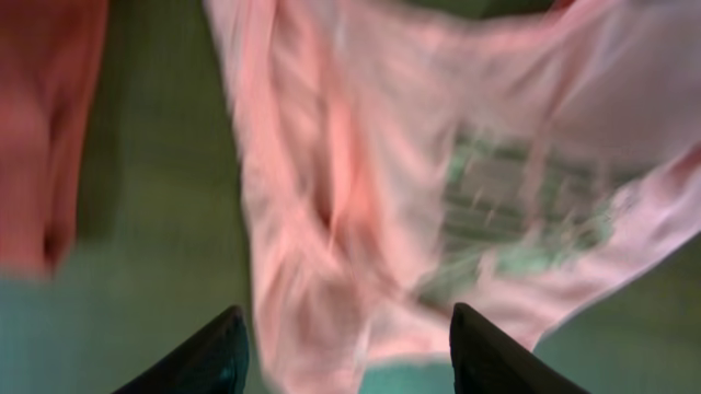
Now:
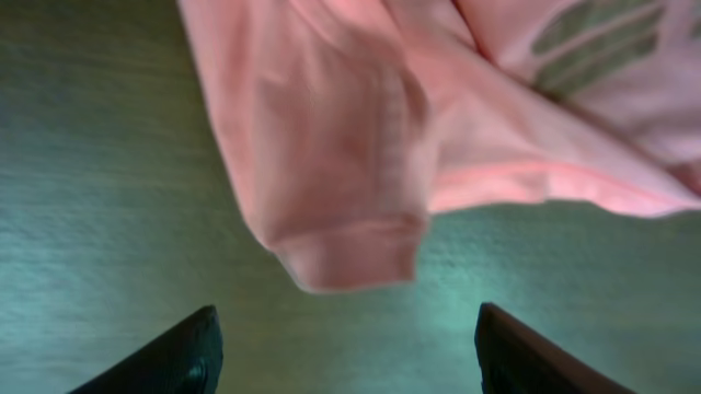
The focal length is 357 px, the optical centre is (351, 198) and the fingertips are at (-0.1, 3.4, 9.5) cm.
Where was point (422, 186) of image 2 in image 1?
[361, 356]
